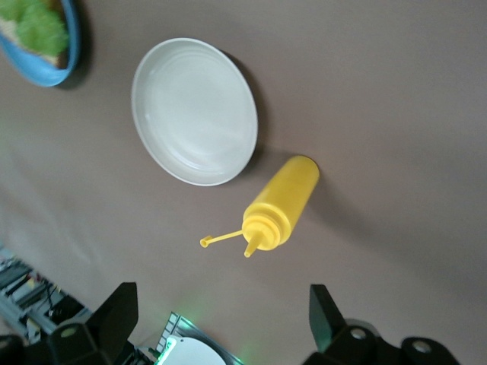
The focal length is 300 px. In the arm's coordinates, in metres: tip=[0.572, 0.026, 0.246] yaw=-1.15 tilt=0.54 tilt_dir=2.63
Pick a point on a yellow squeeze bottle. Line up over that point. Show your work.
Yellow squeeze bottle: pixel (271, 217)
Going straight down, the gripper lands at: (320, 155)
Offset right in the picture ≈ -0.014 m
Offset up in the picture ≈ -0.017 m
Picture right, in the arm's axes = (cos(yaw), sin(yaw)) = (cos(-1.15), sin(-1.15)) = (0.408, -0.913)
Picture up, in the arm's axes = (-sin(yaw), cos(yaw)) = (0.913, 0.408)
Move = offset right × picture right + offset up × picture up = -0.014 × (0.408, -0.913) + (-0.017) × (0.913, 0.408) = (-0.021, 0.006) m
Target = tip + move = (0.572, 0.026) + (-0.021, 0.006) = (0.551, 0.032) m
Length of the move = √((-0.021)² + 0.006²) = 0.022 m
Lined up already (within 0.02 m)? 0.022 ≥ 0.02, so no
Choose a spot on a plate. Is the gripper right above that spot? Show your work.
Plate: pixel (195, 112)
Going straight down, the gripper lands at: (320, 155)
Offset right in the picture ≈ -0.178 m
Offset up in the picture ≈ 0.042 m
Picture right, in the arm's axes = (cos(yaw), sin(yaw)) = (cos(-1.15), sin(-1.15)) = (0.408, -0.913)
Picture up, in the arm's axes = (-sin(yaw), cos(yaw)) = (0.913, 0.408)
Move = offset right × picture right + offset up × picture up = -0.178 × (0.408, -0.913) + 0.042 × (0.913, 0.408) = (-0.034, 0.180) m
Target = tip + move = (0.572, 0.026) + (-0.034, 0.180) = (0.538, 0.206) m
Length of the move = √((-0.034)² + 0.180²) = 0.183 m
Lined up (within 0.02 m)? 0.183 ≥ 0.02, so no
